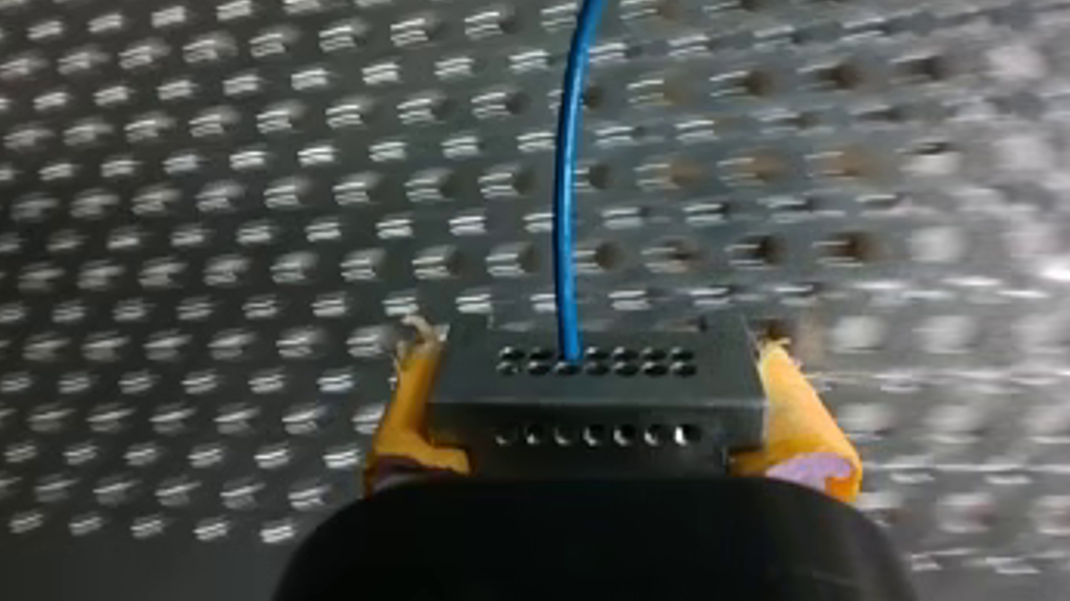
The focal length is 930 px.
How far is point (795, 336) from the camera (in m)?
0.22
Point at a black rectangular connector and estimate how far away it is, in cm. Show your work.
Pixel: (637, 410)
Endpoints: (429, 396), (764, 396)
Size in pixels = 764 - 429 = 335 px
Actual size ≈ 4.2 cm
Depth = focal length * actual size / size in pixels = 930 * 4.2 / 335 = 11.7 cm
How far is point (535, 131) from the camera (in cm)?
23.1
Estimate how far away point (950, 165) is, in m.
0.21
